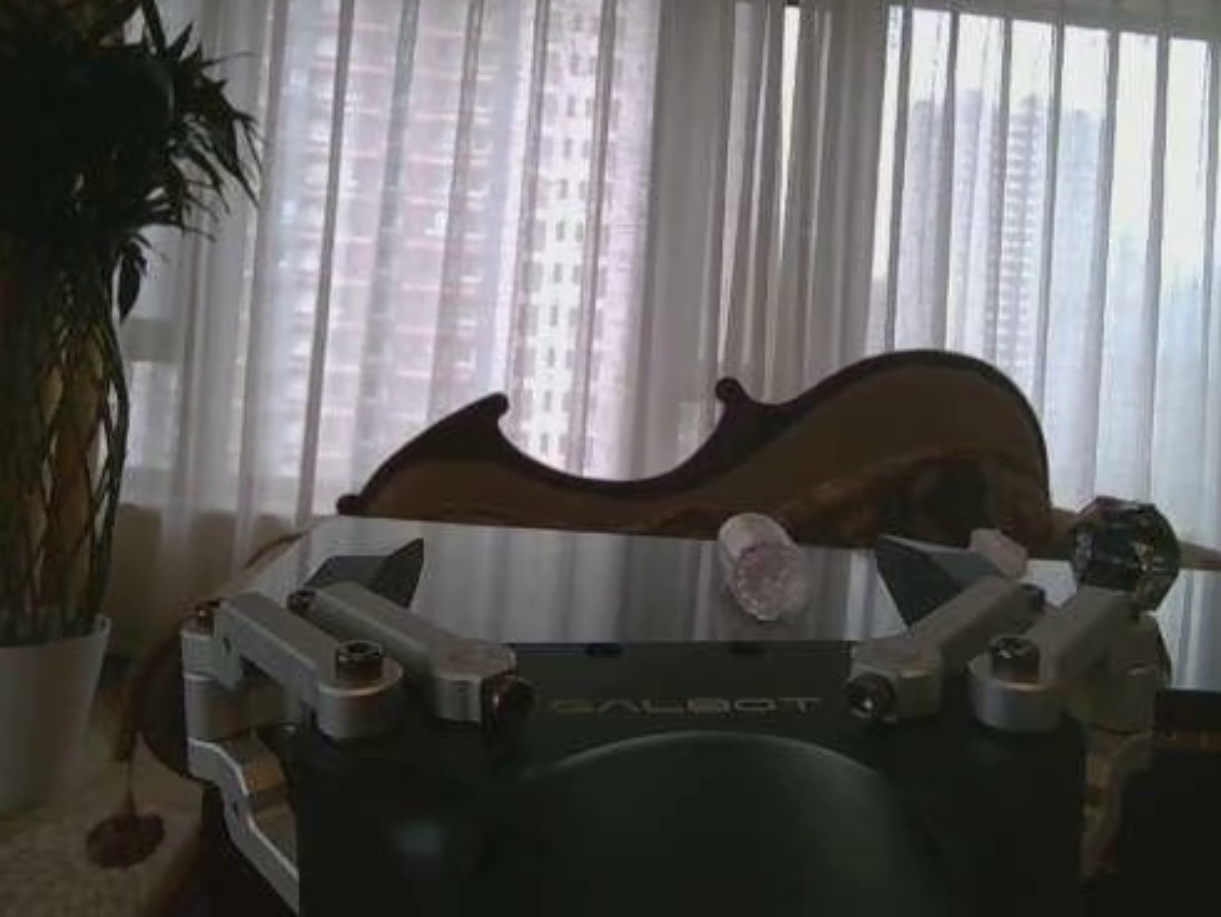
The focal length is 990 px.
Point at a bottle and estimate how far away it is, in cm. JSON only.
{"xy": [761, 561], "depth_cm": 77.8}
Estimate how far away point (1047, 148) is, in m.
3.065
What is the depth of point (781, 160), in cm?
298.5
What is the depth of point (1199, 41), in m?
3.126
